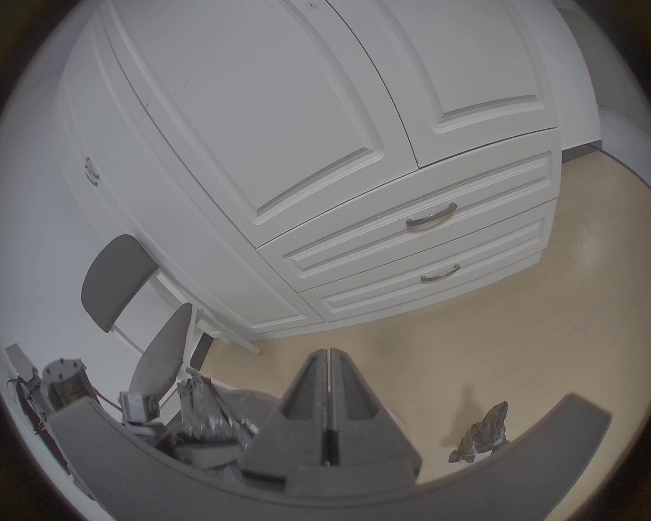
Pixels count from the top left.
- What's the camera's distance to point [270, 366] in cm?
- 68.9 cm
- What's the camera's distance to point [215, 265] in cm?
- 47.8 cm
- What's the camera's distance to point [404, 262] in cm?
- 40.5 cm
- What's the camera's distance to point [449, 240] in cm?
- 34.9 cm
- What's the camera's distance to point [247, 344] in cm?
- 73.2 cm
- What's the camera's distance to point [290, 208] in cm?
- 34.4 cm
